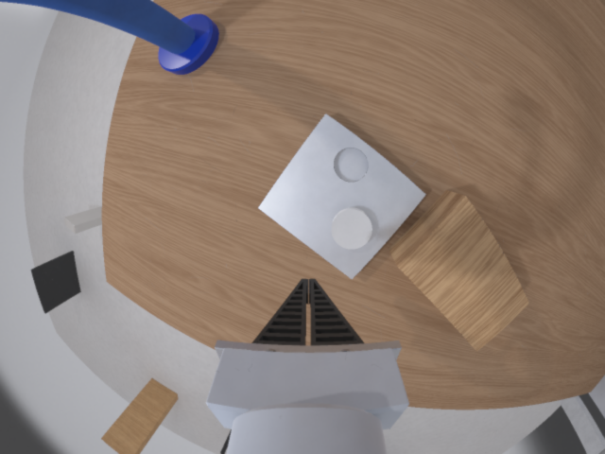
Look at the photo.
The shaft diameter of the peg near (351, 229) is 4.0 cm.
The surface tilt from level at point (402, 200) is 0 deg.
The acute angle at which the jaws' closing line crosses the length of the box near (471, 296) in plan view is 42 deg.
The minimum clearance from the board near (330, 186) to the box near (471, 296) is 1.4 cm.
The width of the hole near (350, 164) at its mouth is 3.4 cm.
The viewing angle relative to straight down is 18 deg.
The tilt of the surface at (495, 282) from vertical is 90 deg.
